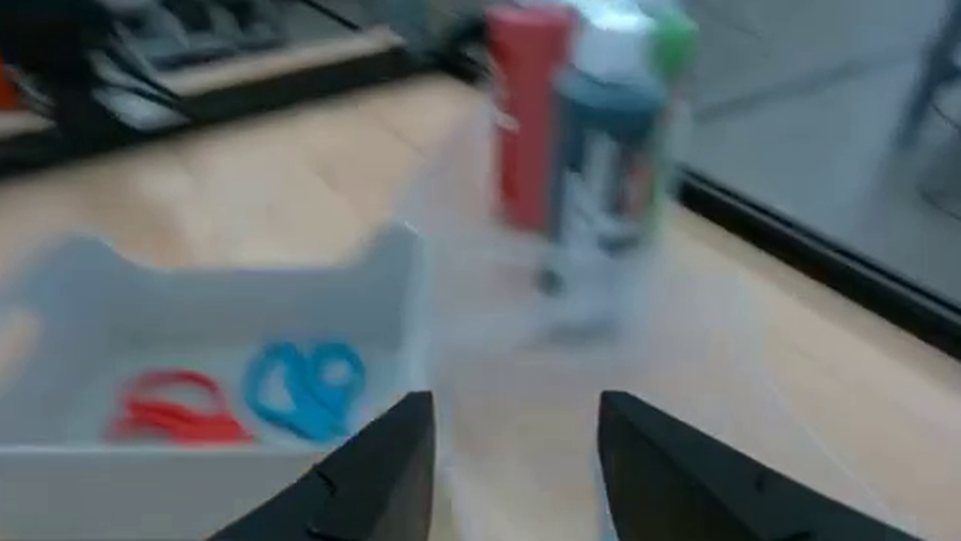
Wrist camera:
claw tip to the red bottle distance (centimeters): 30.9
